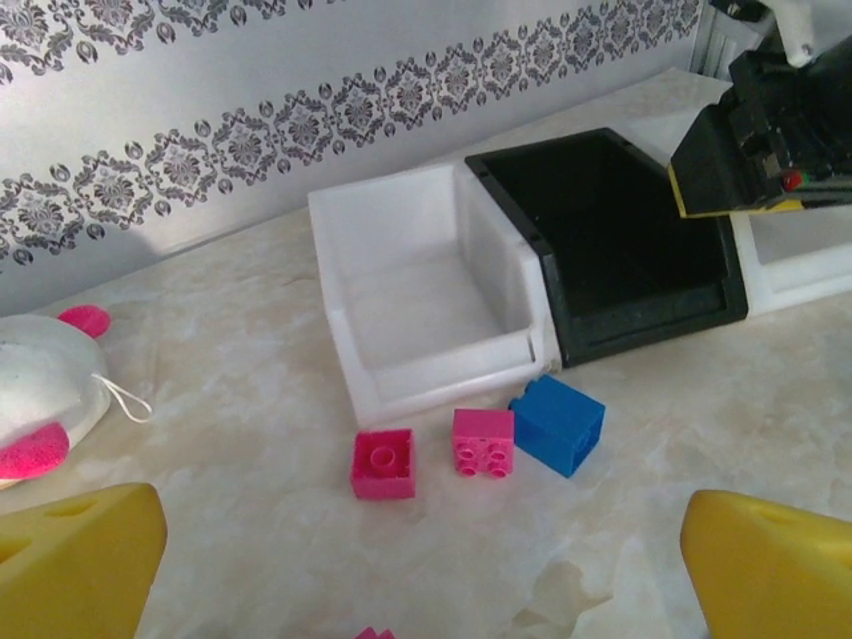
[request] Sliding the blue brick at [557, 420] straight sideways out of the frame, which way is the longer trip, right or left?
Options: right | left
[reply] left
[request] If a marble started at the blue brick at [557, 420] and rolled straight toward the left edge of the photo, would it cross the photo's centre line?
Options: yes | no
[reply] yes
